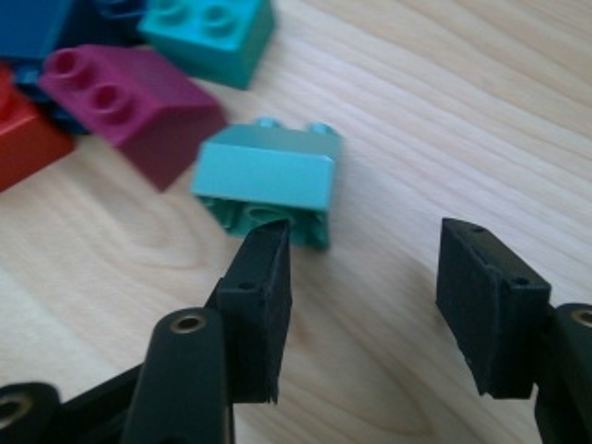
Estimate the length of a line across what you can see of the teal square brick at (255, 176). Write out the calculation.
Physical size ≈ 3.2 cm
Opposite edges: (197, 169), (331, 187)
Apparent size = √((331 − 197)² + (187 − 169)²) = 135 px
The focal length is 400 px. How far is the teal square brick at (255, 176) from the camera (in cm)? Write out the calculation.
Distance = focal length × physical size / apparent size = 400 × 3.2 / 135 = 9.5 cm
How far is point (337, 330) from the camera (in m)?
0.109
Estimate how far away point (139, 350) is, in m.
0.108
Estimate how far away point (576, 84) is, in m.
0.135
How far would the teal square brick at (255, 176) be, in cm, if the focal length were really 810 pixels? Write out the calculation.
Distance = focal length × physical size / apparent size = 810 × 3.2 / 135 = 19.2 cm
